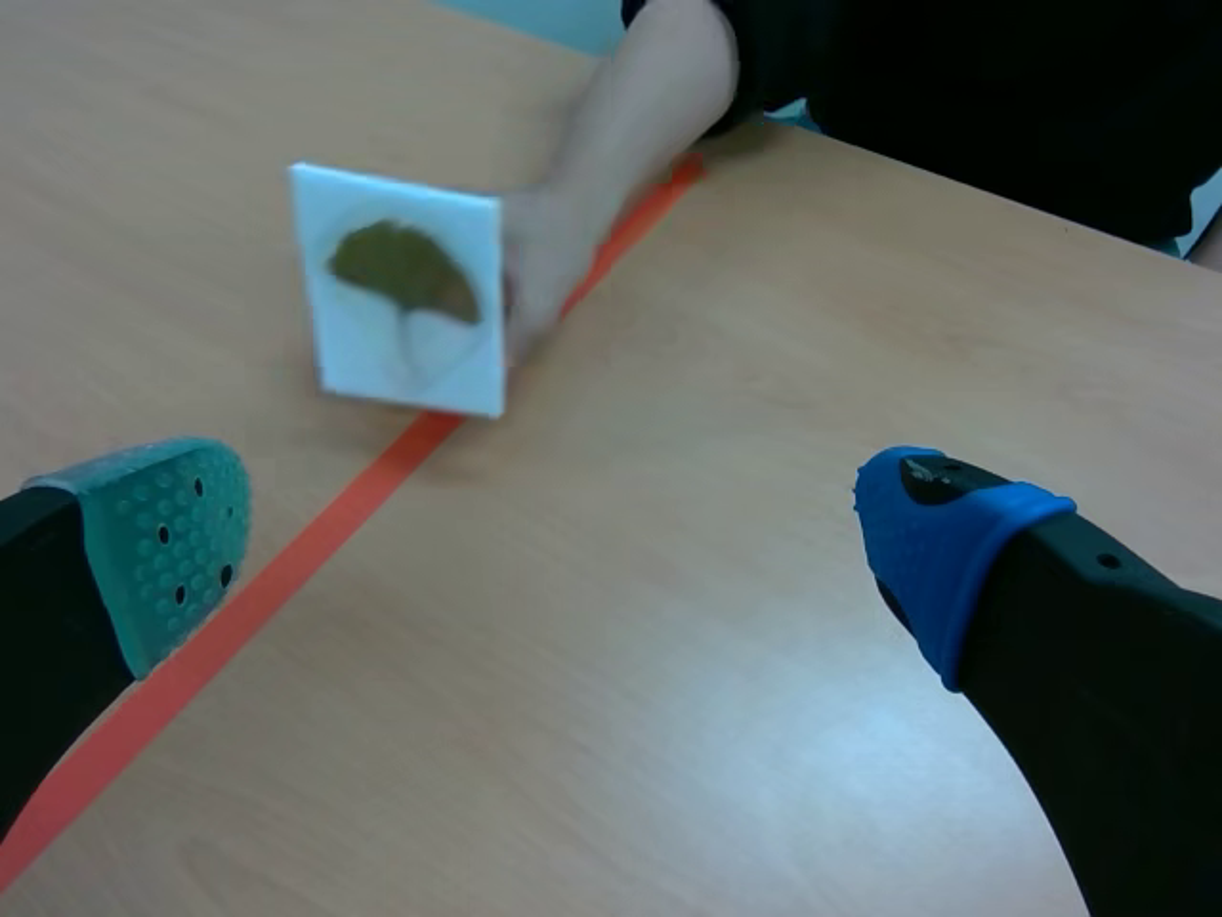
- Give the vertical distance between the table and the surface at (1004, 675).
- 0.228 m
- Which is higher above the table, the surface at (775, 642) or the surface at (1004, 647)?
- The surface at (1004, 647)
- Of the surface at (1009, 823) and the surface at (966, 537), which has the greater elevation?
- The surface at (966, 537)
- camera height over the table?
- 0.306 m
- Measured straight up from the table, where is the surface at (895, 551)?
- 0.222 m
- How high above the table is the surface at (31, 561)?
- 0.237 m
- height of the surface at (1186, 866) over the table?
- 0.242 m
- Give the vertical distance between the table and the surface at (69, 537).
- 0.234 m
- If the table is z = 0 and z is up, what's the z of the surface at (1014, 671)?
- 0.231 m
